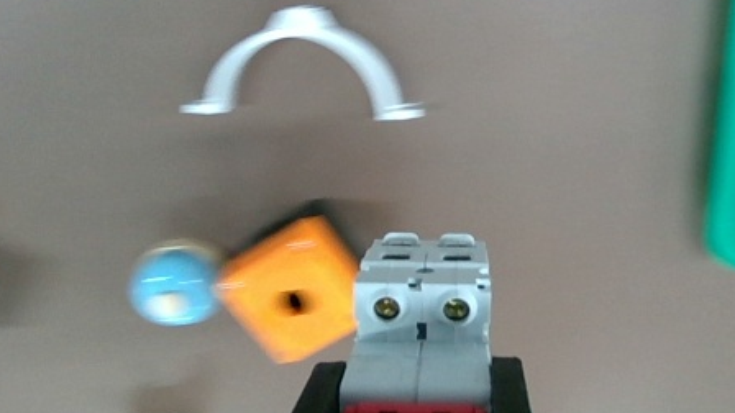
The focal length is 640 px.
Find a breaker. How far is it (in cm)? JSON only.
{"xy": [415, 384], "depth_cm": 14.6}
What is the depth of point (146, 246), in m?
0.48
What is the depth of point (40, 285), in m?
0.49
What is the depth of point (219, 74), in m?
0.42
